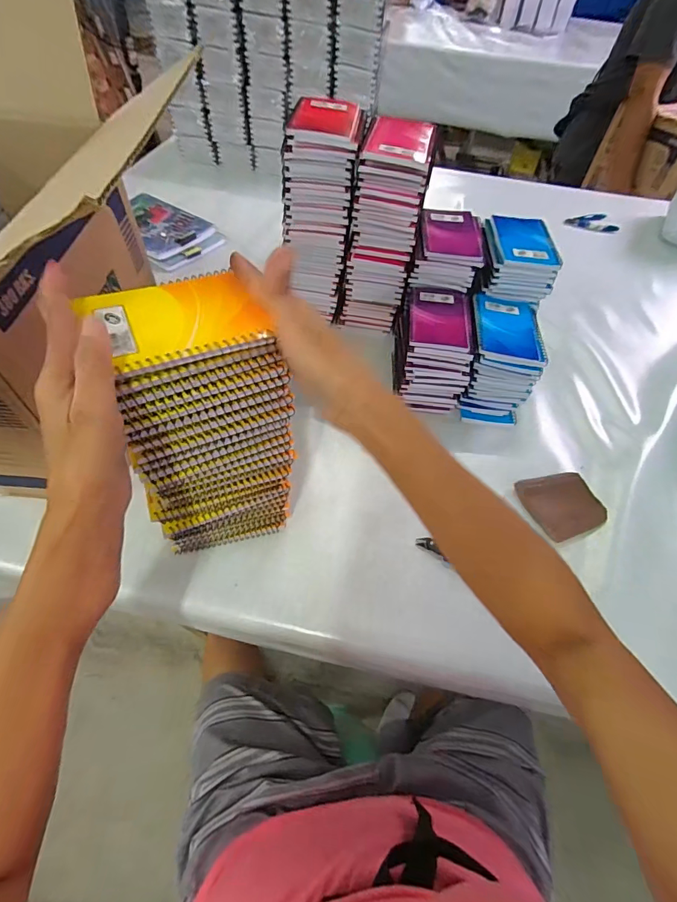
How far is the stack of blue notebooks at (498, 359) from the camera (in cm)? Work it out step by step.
Opposite edges: (513, 302), (498, 424)
Real size ≈ 18.9 cm
Size in the image = √((513 - 498)² + (424 - 302)²) = 123 px
Focal length ≈ 420 px
Distance from the camera = focal length · real size / size in the image = 420 · 18.9 / 123 = 64.5 cm
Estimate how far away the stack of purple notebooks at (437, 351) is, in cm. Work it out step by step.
Opposite edges: (437, 291), (429, 412)
Real size ≈ 18.7 cm
Size in the image = √((437 - 429)² + (412 - 291)²) = 121 px
Distance from the camera = focal length · real size / size in the image = 420 · 18.7 / 121 = 64.9 cm
